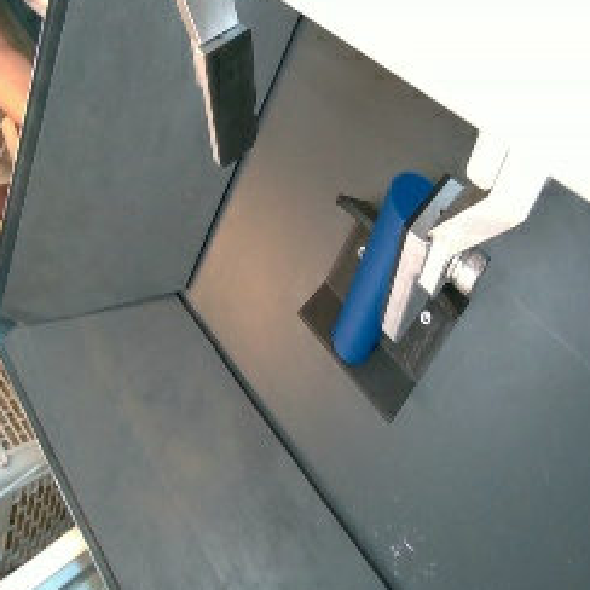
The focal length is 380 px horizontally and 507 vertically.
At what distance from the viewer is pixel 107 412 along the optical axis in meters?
0.451

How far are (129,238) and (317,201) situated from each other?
0.787ft

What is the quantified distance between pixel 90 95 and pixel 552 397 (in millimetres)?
496

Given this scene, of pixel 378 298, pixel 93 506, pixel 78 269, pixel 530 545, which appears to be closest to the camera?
pixel 378 298

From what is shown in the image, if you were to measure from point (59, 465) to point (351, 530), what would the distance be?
1.120ft

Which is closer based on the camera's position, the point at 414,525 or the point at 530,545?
the point at 530,545

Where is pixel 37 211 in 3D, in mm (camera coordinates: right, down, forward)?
(-306, -74, 440)

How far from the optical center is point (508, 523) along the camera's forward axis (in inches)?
13.29

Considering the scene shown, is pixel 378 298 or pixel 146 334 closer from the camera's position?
pixel 378 298

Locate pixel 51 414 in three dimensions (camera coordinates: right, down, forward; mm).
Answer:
(-293, 108, 448)

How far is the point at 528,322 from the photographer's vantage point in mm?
319

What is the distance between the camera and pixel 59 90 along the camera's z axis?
0.392 meters

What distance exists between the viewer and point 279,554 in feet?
1.307

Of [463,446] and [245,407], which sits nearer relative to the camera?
[463,446]

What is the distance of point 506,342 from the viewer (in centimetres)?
32.8

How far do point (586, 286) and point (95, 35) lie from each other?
1.575 ft

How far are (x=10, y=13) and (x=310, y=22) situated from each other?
81.0cm

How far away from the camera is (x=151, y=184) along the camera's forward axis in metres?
0.443

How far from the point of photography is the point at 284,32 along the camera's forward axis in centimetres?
39.7

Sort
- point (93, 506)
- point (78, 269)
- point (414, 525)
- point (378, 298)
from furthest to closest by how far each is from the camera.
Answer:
1. point (78, 269)
2. point (93, 506)
3. point (414, 525)
4. point (378, 298)

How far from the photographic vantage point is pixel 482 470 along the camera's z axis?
0.345 metres

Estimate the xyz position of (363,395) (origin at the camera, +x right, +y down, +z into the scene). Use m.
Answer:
(0.072, 0.079, 0.397)

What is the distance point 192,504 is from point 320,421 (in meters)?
0.157
